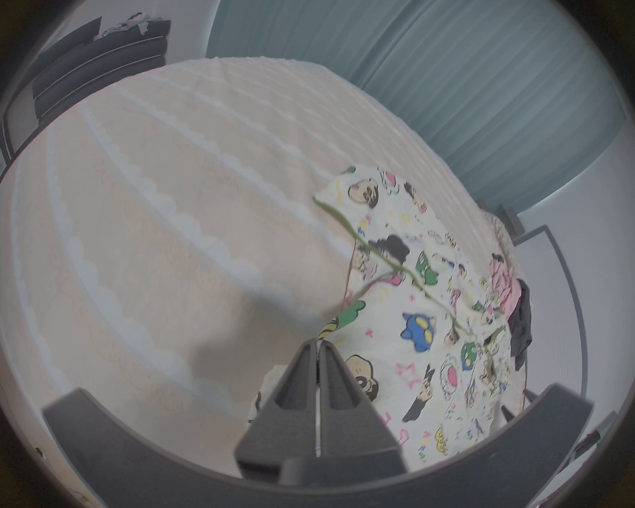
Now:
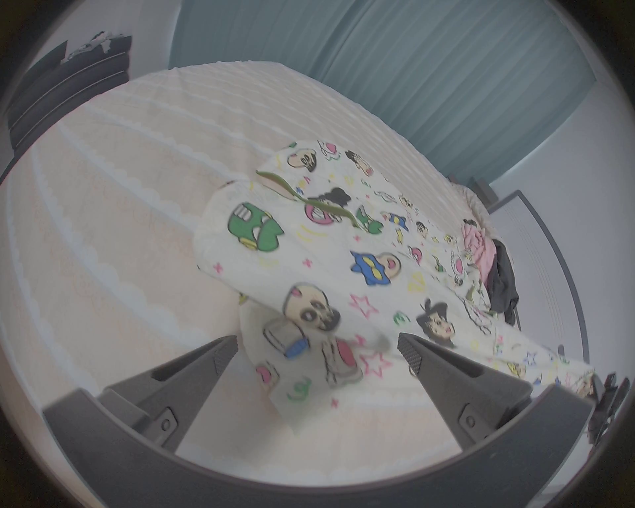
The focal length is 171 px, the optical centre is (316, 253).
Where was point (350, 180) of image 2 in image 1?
[406, 218]
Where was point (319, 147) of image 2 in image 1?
[380, 177]
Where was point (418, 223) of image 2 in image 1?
[459, 266]
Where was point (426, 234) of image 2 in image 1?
[464, 277]
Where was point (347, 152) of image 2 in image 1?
[405, 184]
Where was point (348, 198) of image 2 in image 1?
[409, 246]
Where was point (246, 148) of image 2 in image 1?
[303, 168]
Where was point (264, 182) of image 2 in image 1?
[325, 218]
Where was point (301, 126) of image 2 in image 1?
[355, 144]
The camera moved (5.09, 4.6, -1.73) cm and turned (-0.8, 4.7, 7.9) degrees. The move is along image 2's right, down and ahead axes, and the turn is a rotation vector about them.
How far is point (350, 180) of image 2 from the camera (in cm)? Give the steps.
Match in image 1: (406, 218)
Lens distortion: too large to triangulate
Depth by eye ≈ 26.4 cm
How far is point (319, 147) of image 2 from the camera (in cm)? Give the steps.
Match in image 1: (380, 177)
Lens distortion: too large to triangulate
Depth by eye ≈ 24.2 cm
